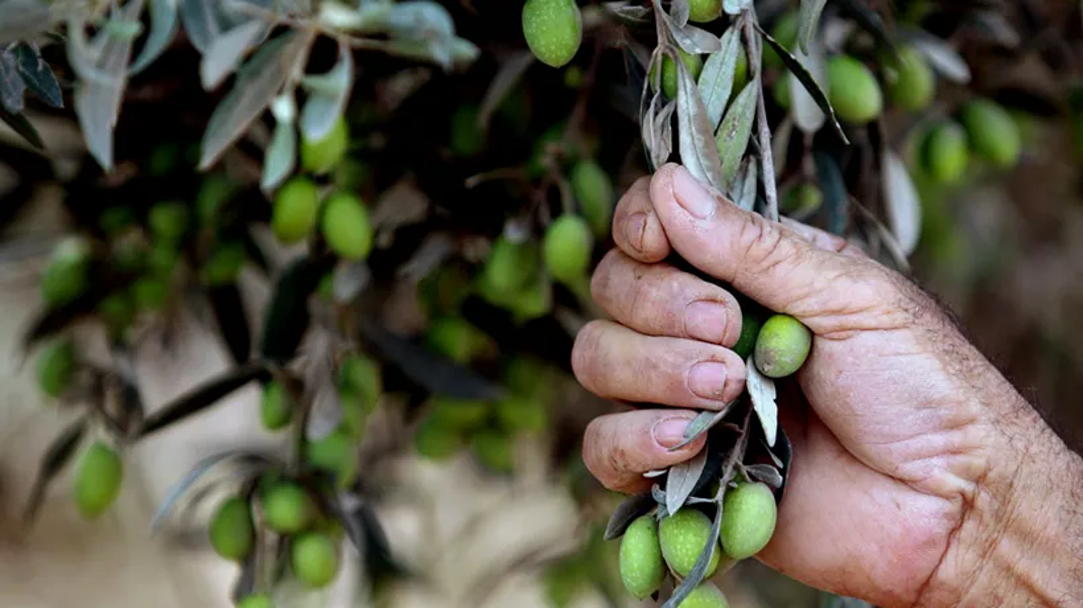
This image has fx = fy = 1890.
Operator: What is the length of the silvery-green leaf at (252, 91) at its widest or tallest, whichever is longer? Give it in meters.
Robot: 0.043m
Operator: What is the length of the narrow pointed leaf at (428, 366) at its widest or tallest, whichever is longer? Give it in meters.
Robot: 0.049m
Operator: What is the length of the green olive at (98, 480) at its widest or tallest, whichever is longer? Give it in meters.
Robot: 0.025m
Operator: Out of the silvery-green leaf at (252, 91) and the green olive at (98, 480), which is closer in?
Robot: The silvery-green leaf
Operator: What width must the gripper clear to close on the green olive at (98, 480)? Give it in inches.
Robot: 0.6in
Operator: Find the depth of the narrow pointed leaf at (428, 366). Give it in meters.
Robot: 0.614m
